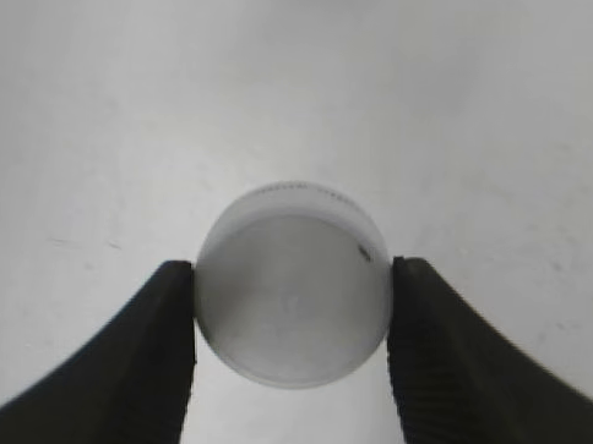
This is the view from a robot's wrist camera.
depth to the point at x=276, y=294 = 11.8 centimeters
the point at x=267, y=5 distance from viewpoint = 26.8 centimeters
depth of the point at x=362, y=409 = 32.0 centimeters
the point at x=261, y=121 range from camera = 28.2 centimeters
the point at x=174, y=425 depth (from camera) = 10.4 centimeters
the point at x=174, y=425 → the point at x=362, y=409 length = 23.1 centimeters
the point at x=487, y=296 camera depth = 30.6 centimeters
